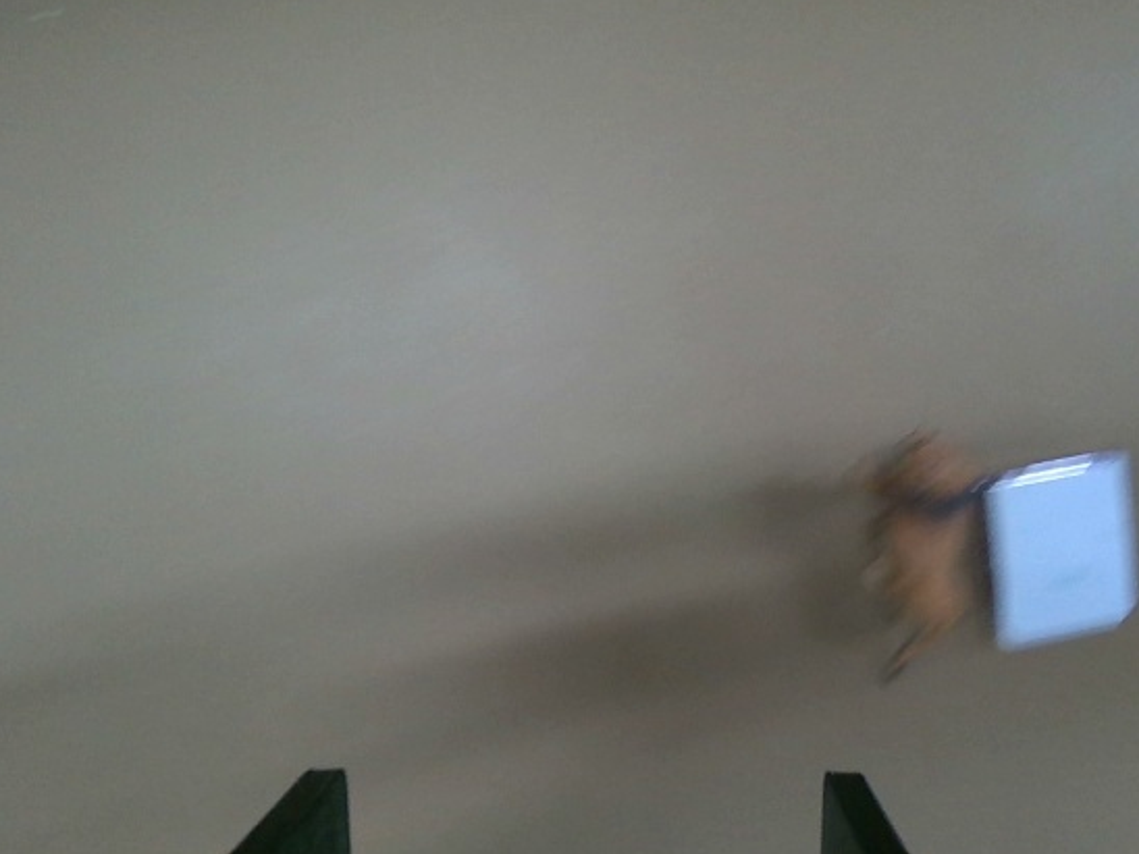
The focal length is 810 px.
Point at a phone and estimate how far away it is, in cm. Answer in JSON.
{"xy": [1063, 551], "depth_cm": 40.7}
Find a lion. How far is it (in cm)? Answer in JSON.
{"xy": [919, 551], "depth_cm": 37.7}
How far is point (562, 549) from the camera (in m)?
0.38
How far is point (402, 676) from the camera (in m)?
0.38
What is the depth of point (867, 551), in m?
0.40
